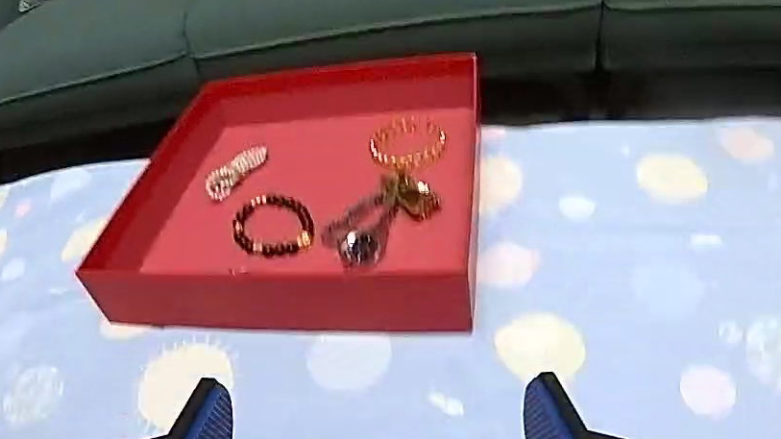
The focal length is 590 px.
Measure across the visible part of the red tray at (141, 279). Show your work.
Physical size: about 24.5 cm
Opposite edges: (132, 187), (474, 193)
Apparent size = sqrt((474 - 132)^2 + (193 - 187)^2) = 342 px
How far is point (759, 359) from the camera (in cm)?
25.3
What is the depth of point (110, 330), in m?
0.360
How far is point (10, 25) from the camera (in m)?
1.195
